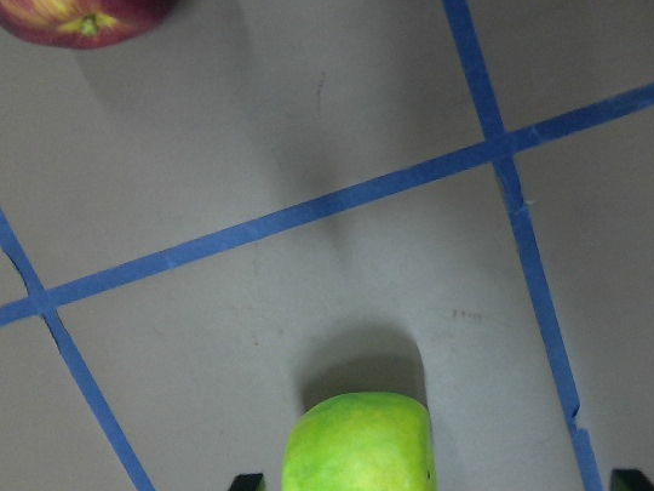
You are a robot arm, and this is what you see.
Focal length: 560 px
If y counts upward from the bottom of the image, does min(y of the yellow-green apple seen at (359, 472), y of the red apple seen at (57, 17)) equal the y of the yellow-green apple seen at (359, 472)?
yes

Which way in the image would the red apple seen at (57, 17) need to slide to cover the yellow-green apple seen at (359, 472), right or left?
right

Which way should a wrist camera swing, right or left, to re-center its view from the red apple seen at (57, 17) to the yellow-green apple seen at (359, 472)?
right

